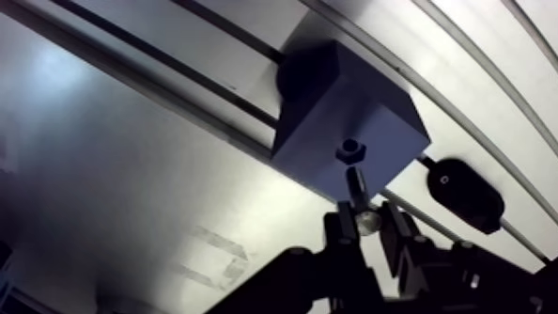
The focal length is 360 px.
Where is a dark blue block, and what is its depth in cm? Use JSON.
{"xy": [345, 103], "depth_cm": 20.5}
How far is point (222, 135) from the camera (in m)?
0.29
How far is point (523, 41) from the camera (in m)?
0.23
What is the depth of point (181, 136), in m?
0.29
